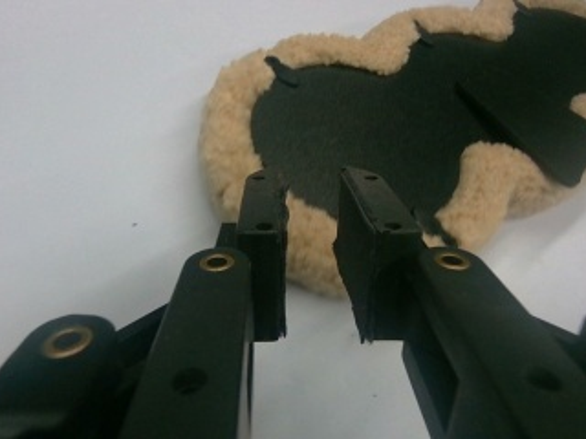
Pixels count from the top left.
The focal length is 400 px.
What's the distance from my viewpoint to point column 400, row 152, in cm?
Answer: Around 16.5 cm.
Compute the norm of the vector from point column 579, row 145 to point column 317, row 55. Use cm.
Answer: ~12.6 cm
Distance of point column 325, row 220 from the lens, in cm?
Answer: 13.1 cm.
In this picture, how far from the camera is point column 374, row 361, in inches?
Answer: I'd say 5.7 in.
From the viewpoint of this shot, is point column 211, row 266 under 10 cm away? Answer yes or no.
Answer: Yes
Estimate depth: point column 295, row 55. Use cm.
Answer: I'd estimate 18.2 cm.
